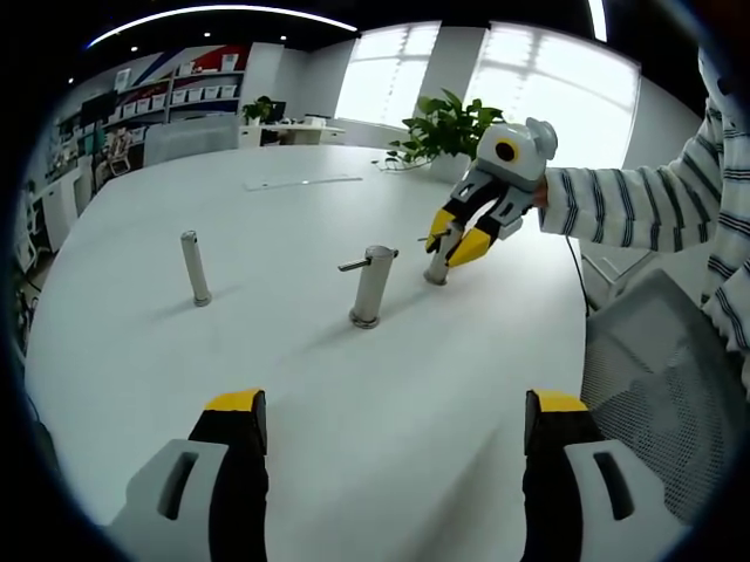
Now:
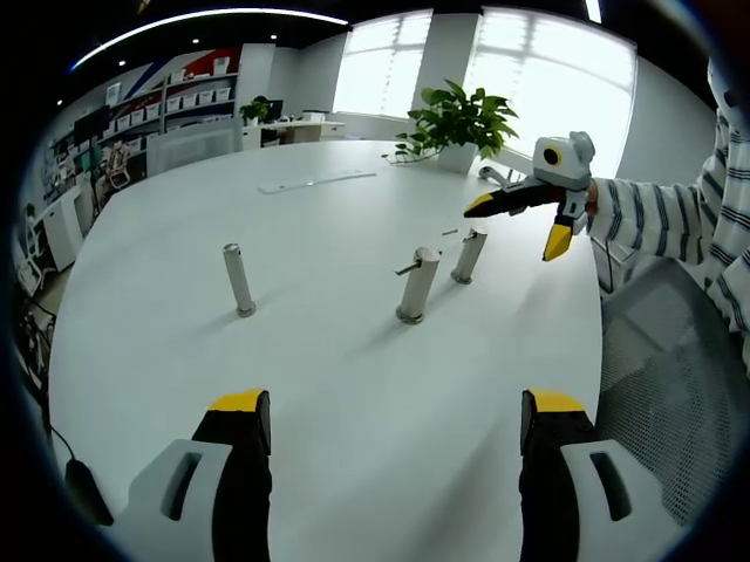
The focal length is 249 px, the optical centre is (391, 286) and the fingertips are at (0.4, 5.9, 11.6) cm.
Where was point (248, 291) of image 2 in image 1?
[204, 280]
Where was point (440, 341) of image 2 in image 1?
[396, 345]
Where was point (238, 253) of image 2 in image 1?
[195, 240]
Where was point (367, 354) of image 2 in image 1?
[316, 353]
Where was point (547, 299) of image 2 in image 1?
[528, 307]
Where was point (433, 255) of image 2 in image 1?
[385, 254]
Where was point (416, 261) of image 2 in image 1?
[366, 259]
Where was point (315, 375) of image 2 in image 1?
[256, 370]
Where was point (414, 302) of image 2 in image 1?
[367, 304]
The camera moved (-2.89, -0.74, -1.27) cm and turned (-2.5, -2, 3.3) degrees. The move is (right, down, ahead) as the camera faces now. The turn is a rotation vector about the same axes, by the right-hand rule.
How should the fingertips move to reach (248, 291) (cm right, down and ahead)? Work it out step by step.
Same point in image 1: (204, 280)
Lens distortion: too large to triangulate
Depth ≈ 17.9 cm
Right of the camera ≈ -11.7 cm
Down from the camera ≈ 0.4 cm
Offset = (right, down, depth) − fingertips = (-11.7, 0.4, 17.9) − (0.4, 5.9, 11.6) = (-12.1, -5.5, 6.3) cm
If I closed now, would that point be between the fingertips? no
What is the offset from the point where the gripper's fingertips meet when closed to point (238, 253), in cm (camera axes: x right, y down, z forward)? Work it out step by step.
Same point in image 1: (195, 240)
Lens distortion: too large to triangulate
Depth ≈ 15.5 cm
Right of the camera ≈ -11.1 cm
Down from the camera ≈ -2.4 cm
Offset = (right, down, depth) − fingertips = (-11.1, -2.4, 15.5) − (0.4, 5.9, 11.6) = (-11.5, -8.3, 3.9) cm
If I closed now, would that point be between the fingertips? no
